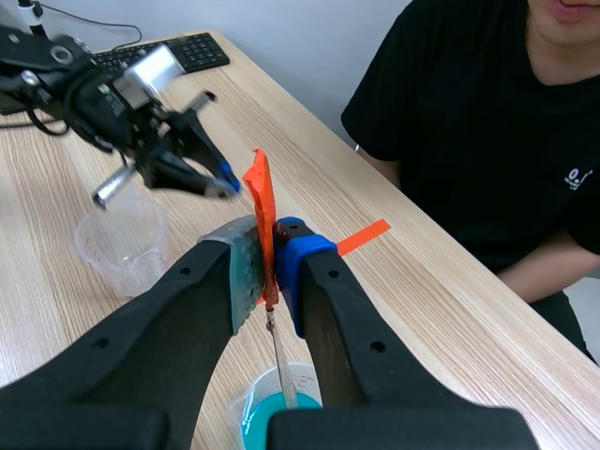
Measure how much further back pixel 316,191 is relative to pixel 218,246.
Close to 461 mm.
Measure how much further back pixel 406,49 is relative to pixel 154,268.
Close to 126 mm.
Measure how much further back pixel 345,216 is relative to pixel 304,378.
Close to 212 mm.
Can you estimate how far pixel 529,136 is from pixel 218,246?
Estimated: 504 mm.
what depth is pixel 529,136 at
474 mm from the camera.
